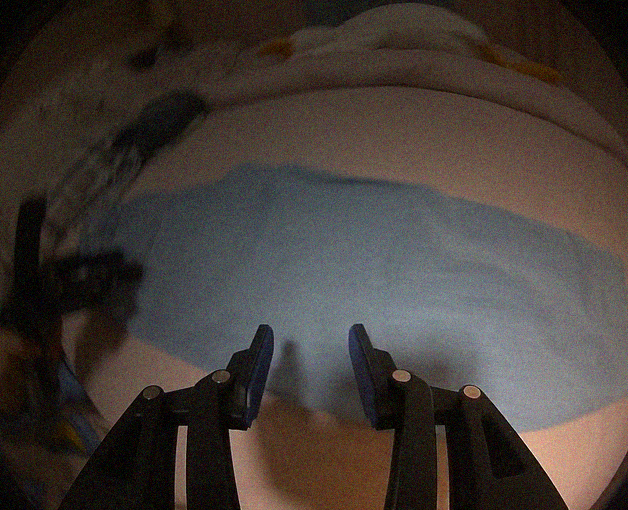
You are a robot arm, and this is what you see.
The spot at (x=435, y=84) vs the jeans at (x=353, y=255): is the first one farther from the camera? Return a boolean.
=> true
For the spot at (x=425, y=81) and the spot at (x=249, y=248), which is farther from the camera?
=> the spot at (x=425, y=81)
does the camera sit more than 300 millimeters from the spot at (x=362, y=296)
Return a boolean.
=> false
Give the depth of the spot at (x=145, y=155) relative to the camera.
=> roughly 398 millimeters
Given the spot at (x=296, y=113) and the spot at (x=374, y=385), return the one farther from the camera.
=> the spot at (x=296, y=113)
